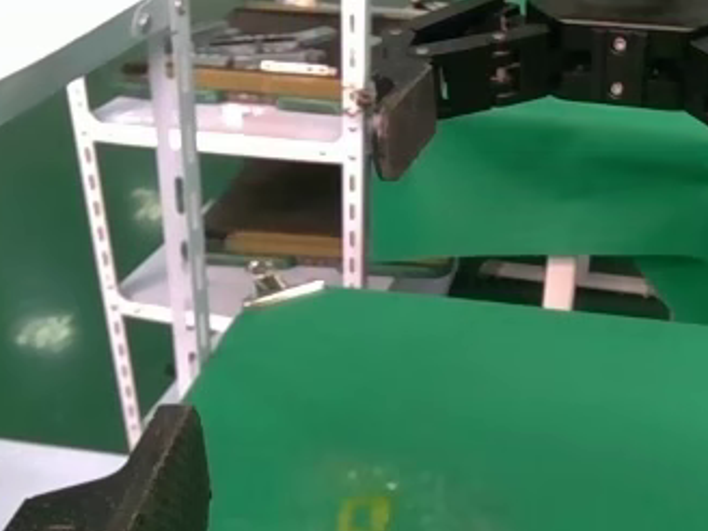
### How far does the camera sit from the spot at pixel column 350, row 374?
68.7 cm.

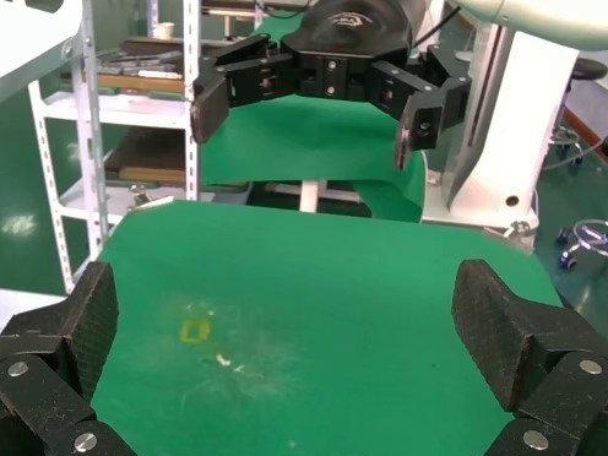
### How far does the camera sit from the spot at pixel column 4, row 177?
226.4 cm.

